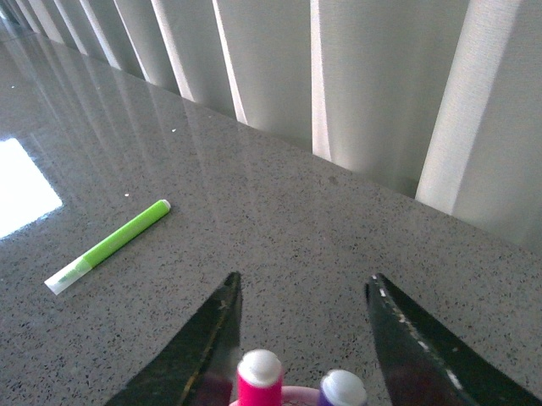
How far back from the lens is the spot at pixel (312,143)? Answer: 424 mm.
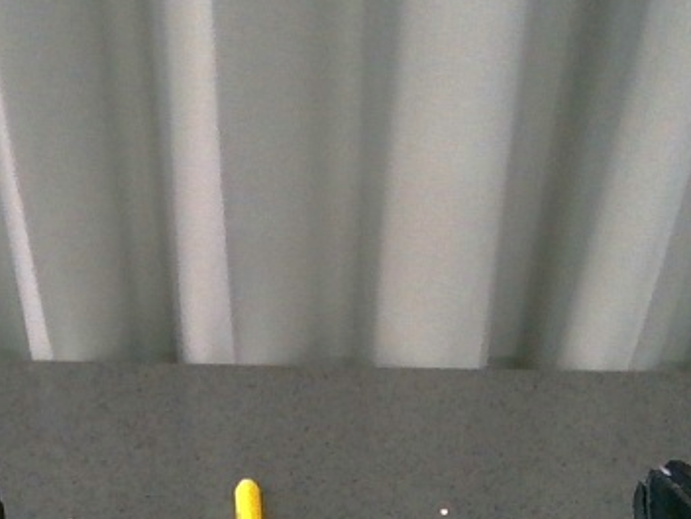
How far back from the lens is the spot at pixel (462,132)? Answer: 574 mm.
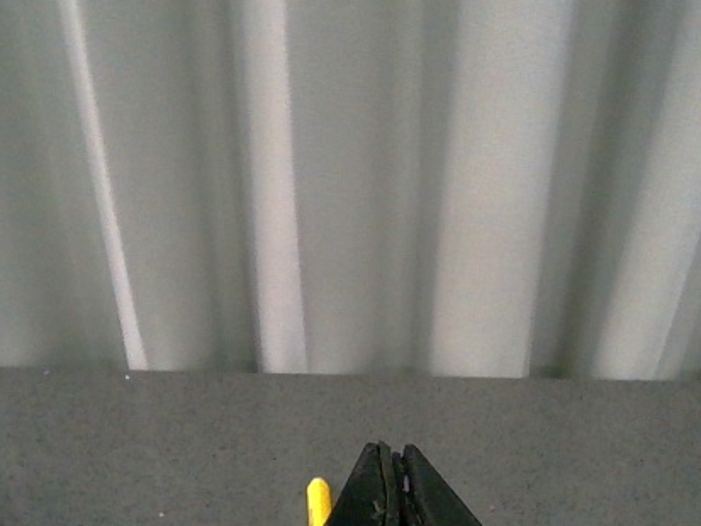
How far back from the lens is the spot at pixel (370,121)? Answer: 557 mm.
